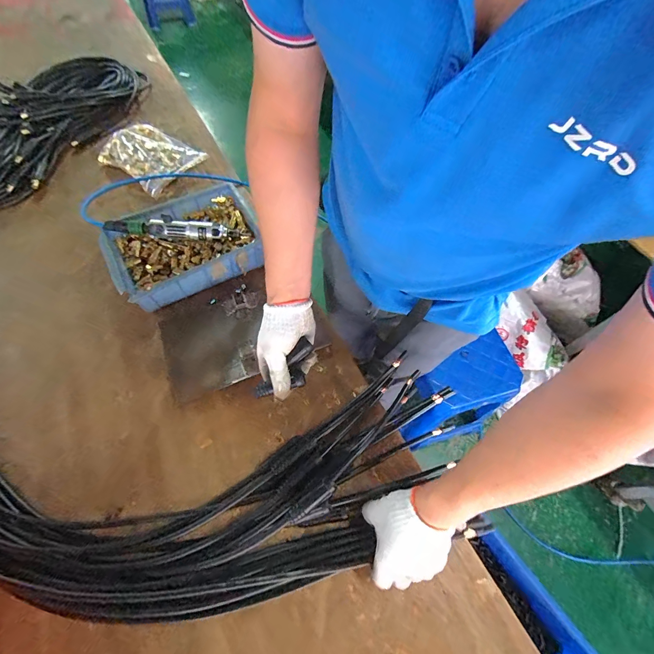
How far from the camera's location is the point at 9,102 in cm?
88.5

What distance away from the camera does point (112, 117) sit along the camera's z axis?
97.2 cm

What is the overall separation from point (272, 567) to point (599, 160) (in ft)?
1.824

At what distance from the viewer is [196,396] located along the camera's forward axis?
0.588m

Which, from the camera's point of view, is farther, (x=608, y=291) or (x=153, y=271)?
(x=608, y=291)

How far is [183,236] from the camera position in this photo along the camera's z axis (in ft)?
2.217

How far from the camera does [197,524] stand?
19.06 inches

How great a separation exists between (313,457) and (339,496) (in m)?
0.077

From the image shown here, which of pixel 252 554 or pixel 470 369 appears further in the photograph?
pixel 470 369

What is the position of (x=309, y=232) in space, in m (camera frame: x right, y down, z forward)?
(-0.024, -0.132, 0.454)

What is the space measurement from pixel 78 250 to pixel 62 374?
302mm

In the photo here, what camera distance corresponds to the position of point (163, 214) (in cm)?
69.4

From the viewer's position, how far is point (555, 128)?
0.610ft

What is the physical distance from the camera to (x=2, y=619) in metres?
0.425

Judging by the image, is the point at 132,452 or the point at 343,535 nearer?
the point at 343,535

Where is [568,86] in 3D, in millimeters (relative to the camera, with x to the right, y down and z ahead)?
(129, -129, 174)

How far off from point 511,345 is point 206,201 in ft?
3.767

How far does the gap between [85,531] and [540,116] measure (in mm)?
696

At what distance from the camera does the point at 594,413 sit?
0.959ft

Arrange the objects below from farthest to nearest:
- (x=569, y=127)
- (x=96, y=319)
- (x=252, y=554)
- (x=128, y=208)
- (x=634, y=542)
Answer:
(x=634, y=542) > (x=128, y=208) > (x=96, y=319) > (x=252, y=554) > (x=569, y=127)

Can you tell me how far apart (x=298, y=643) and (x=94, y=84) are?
4.754ft

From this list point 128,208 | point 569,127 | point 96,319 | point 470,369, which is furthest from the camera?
point 470,369

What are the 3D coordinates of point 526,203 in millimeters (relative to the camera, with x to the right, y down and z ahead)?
(139, -86, 225)
